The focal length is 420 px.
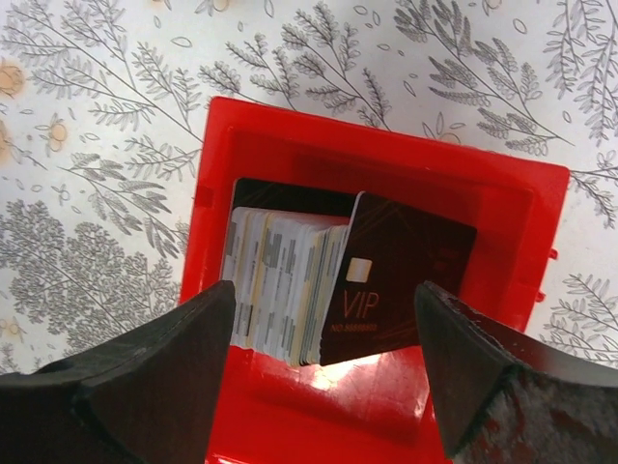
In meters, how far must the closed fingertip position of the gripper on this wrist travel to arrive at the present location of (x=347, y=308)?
0.01

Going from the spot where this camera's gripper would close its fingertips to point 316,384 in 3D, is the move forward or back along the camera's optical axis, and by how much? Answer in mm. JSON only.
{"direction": "forward", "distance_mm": 81}

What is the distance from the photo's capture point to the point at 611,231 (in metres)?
0.19

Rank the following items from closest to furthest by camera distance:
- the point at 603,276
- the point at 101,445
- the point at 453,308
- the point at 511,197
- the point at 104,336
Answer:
the point at 101,445 → the point at 453,308 → the point at 511,197 → the point at 603,276 → the point at 104,336

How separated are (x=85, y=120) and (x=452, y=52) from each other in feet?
0.67

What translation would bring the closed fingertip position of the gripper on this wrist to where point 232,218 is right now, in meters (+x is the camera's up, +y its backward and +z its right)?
(0.025, -0.005, -0.033)

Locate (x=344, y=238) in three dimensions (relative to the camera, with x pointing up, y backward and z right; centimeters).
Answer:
(-0.2, -14.6, 1.2)

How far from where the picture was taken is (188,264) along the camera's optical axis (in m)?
0.15

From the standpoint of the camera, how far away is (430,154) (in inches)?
5.15

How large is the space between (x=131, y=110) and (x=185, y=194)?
0.184 ft

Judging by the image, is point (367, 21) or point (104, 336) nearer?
point (367, 21)

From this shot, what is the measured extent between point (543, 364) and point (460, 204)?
0.12m

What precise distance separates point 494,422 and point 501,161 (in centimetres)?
8.1

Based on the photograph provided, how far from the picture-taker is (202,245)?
151 mm

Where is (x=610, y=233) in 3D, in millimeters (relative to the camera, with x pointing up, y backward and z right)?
(-1, -189, 142)

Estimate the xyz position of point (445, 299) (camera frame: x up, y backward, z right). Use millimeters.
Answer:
(-19, -119, 40)

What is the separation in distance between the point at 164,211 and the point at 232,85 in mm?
79

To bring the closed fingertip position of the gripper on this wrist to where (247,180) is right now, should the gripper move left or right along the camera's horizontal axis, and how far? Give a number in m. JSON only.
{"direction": "left", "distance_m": 0.028}

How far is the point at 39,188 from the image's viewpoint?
0.841 ft

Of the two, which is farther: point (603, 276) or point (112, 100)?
point (112, 100)

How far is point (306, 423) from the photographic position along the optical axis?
0.747 feet

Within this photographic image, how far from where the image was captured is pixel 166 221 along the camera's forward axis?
240 millimetres

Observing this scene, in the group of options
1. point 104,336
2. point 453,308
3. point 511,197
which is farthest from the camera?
point 104,336

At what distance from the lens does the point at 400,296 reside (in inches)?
6.57

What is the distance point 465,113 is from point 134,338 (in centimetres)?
17.5

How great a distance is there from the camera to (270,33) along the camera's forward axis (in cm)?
21.5
